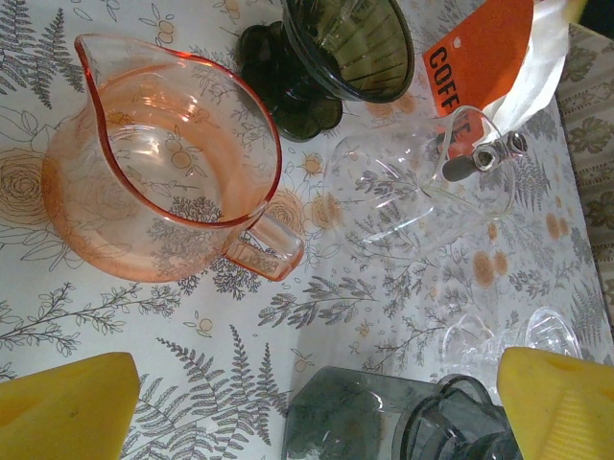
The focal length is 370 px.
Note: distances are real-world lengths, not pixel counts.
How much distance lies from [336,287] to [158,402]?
0.142 metres

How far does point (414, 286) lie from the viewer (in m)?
0.339

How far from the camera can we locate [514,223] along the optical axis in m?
0.476

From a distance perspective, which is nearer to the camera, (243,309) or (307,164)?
(243,309)

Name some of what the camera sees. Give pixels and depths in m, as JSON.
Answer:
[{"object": "orange pitcher", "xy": [144, 182], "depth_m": 0.218}]

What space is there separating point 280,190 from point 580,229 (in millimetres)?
575

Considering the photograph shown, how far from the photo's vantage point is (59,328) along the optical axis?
0.590ft

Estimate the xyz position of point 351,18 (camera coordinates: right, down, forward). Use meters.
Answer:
(0.030, -0.152, 0.266)

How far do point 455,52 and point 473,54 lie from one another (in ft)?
0.081

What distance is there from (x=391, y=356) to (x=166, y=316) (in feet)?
0.606

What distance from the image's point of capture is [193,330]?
21.8cm

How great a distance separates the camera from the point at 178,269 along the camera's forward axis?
0.210 metres

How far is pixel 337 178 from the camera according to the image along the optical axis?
0.308 metres

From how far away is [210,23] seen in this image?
0.266 meters

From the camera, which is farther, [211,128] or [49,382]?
[211,128]

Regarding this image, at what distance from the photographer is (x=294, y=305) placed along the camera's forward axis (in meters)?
0.261

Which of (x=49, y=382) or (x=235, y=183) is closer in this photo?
(x=49, y=382)

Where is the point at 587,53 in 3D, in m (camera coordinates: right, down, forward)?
(0.508, -0.326, 0.678)
